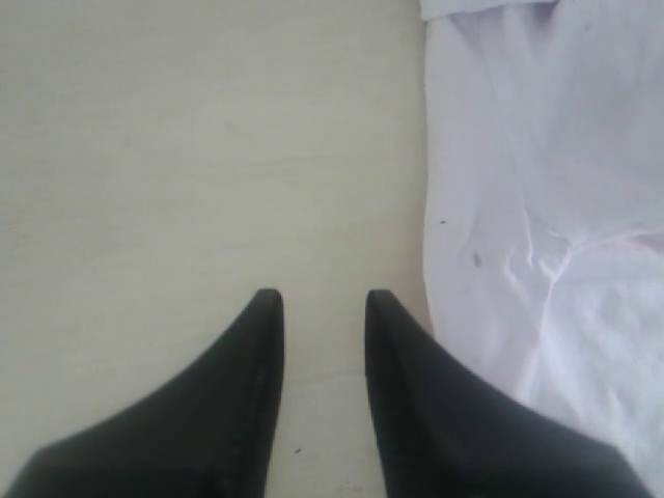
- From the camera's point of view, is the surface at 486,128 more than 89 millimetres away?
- Yes.
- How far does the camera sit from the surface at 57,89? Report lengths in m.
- 0.185 metres.
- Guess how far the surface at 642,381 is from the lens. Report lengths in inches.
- 8.1 inches.
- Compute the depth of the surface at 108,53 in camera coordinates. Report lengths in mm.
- 190 millimetres.
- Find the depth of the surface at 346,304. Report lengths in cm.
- 19.3 centimetres.
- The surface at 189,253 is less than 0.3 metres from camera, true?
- Yes.
